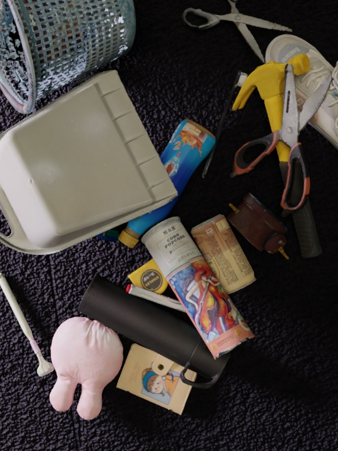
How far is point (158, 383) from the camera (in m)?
0.924
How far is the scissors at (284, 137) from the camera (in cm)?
84.4
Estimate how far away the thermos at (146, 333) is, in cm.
90.5
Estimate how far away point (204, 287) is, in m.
0.841
